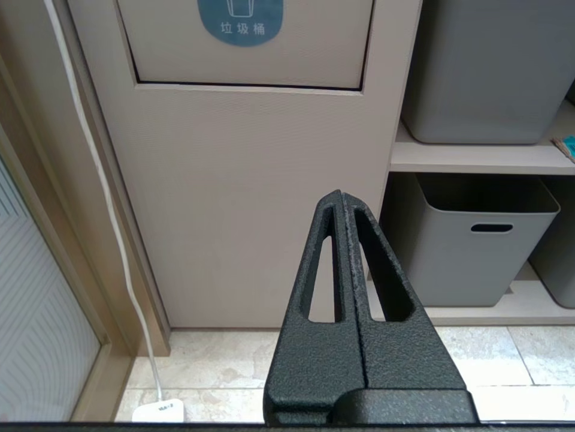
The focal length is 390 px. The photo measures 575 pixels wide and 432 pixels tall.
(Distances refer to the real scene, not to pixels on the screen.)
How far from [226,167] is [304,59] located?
0.649 ft

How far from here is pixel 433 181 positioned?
92.4 centimetres

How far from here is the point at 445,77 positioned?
57.3 centimetres

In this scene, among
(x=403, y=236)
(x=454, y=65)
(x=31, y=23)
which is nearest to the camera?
(x=31, y=23)

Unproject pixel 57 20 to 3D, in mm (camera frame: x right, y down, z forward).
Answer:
(-237, -202, 417)

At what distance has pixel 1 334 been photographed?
50.3 cm

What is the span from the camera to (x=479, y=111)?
0.61 m

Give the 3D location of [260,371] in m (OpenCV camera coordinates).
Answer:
(-0.056, 0.326, 0.825)

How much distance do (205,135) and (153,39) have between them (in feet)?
0.45

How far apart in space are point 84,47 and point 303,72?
27.4 centimetres

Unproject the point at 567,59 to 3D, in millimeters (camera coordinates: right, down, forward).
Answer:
(408, -228, 550)

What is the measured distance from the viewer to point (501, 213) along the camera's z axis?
693 millimetres

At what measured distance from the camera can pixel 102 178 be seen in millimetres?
531

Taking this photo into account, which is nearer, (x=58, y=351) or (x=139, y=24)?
(x=139, y=24)

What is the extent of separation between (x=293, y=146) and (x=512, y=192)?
0.55m

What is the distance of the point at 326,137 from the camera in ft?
1.88

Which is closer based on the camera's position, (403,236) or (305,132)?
(305,132)

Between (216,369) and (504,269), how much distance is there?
641 millimetres

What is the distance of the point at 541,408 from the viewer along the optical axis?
2.482ft

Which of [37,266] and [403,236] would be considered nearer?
[37,266]

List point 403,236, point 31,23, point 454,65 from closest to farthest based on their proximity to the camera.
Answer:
point 31,23 < point 454,65 < point 403,236

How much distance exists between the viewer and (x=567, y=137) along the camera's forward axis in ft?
2.17

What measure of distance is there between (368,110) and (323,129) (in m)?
0.07
